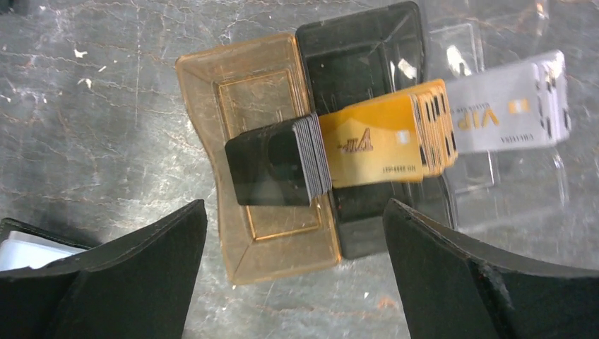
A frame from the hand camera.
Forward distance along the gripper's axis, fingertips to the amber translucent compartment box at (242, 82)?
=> I'd say 14.3 cm.
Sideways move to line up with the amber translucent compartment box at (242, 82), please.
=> From here, 4.6 cm left.
